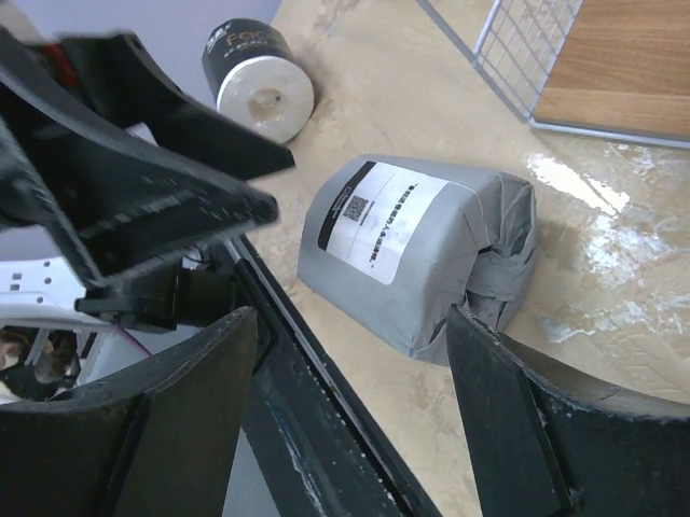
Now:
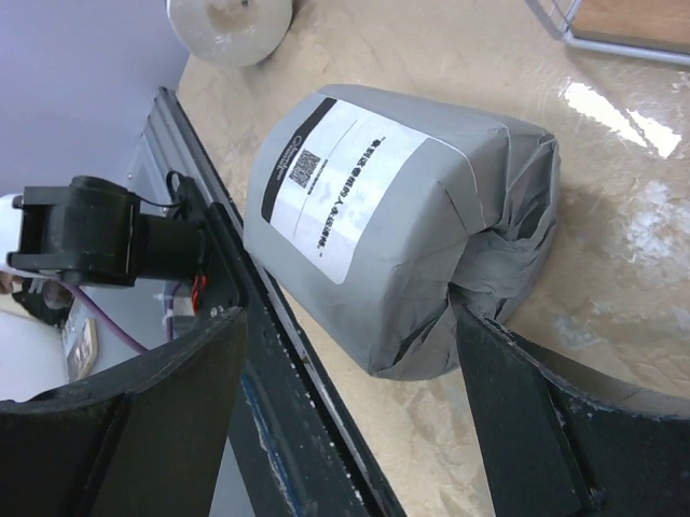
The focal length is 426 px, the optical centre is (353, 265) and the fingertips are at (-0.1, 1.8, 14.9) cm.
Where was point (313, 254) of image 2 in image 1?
[366, 267]
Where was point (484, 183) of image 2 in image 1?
[487, 212]
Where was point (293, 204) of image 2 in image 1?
[348, 233]
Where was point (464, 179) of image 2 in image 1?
[475, 207]
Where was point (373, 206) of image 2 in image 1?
[413, 227]
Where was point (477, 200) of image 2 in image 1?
[483, 224]
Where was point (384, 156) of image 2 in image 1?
[418, 195]
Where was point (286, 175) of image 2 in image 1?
[340, 214]
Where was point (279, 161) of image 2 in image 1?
[333, 205]
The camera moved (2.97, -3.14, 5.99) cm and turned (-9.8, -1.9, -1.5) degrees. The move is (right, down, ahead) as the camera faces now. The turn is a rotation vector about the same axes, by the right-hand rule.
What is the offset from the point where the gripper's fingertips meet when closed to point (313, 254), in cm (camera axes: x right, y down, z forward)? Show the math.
In image 1: (366, 267)
Lens distortion: small
Without the rotation = (366, 267) rotated by (9.8, 1.9, 1.5) degrees = (381, 194)
Shift in x = 381 - 313 = 68 px
Pixels from centre = 381 - 353 = 28 px
Depth = (focal length * move right - pixels from centre * move ahead) / shift = (426 * 2.97 - 28 * 5.99) / 68 = (1265.22 - 167.72) / 68 = 1097.5 / 68 = 16.1 cm
Right of the camera = (x - centre x) * depth / focal length = (313 - 353) * 16.1 / 426 = -1.5 cm
Down from the camera = (y - centre y) * depth / focal length = (254 - 265) * 16.1 / 426 = -0.4 cm
Offset = (right, down, depth) - fingertips = (-1.5, -0.4, 16.1) - (-0.1, 1.8, 14.9) = (-1.4, -2.2, 1.2) cm
Between the fingers? no
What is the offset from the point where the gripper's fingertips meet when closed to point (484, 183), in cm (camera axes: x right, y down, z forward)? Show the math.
In image 1: (487, 212)
Lens distortion: small
Without the rotation = (487, 212) rotated by (9.8, 1.9, 1.5) degrees = (510, 139)
Shift in y = 139 - 183 = -44 px
Pixels from centre = 139 - 265 = -126 px
Depth = (focal length * move down - pixels from centre * move ahead) / shift = (426 * (-3.14) - (-126) * 5.99) / (-44) = (-1337.64 - (-754.74)) / (-44) = -582.9 / (-44) = 13.2 cm
Right of the camera = (x - centre x) * depth / focal length = (484 - 353) * 13.2 / 426 = 4.1 cm
Down from the camera = (y - centre y) * depth / focal length = (183 - 265) * 13.2 / 426 = -2.5 cm
Offset = (right, down, depth) - fingertips = (4.1, -2.5, 13.2) - (-0.1, 1.8, 14.9) = (4.2, -4.3, -1.7) cm
Between the fingers? no
